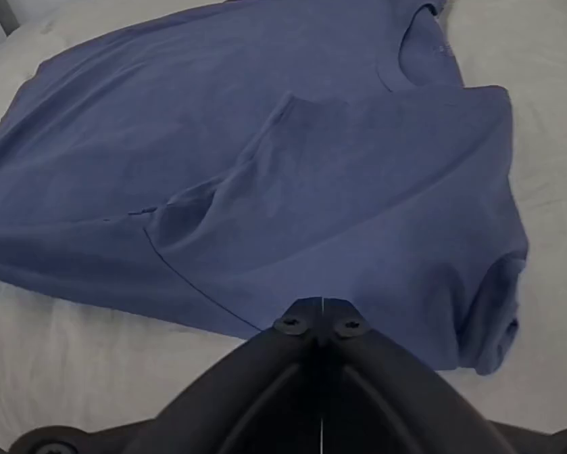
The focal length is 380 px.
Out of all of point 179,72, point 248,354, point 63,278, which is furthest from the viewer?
point 179,72

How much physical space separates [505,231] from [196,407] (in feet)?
0.53

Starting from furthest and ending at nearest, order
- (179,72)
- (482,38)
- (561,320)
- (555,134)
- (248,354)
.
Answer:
(179,72) > (482,38) > (555,134) > (561,320) > (248,354)

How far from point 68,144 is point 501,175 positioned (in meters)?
0.38

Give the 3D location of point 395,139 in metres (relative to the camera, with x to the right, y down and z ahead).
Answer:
(0.067, -0.050, 0.217)

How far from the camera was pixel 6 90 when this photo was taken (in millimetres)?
586

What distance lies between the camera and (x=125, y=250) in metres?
0.23

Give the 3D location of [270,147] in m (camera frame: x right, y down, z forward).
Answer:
(-0.009, -0.051, 0.244)

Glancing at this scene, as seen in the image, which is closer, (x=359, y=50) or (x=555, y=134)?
(x=555, y=134)

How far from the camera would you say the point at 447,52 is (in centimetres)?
26.4

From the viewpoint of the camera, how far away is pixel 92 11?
0.79 metres

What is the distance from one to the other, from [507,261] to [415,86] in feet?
0.51

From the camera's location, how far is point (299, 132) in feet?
0.81

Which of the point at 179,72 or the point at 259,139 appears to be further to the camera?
the point at 179,72

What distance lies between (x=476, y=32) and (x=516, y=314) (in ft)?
0.82

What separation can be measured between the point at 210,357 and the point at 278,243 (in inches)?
2.83

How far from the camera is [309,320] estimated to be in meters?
0.10

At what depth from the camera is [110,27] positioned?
609mm

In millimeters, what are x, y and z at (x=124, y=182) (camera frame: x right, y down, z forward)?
(-126, -30, 287)

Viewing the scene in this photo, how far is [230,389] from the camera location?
0.07 meters

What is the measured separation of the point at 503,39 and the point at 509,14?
4.9 cm

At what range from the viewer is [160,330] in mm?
218

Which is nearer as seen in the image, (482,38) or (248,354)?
(248,354)
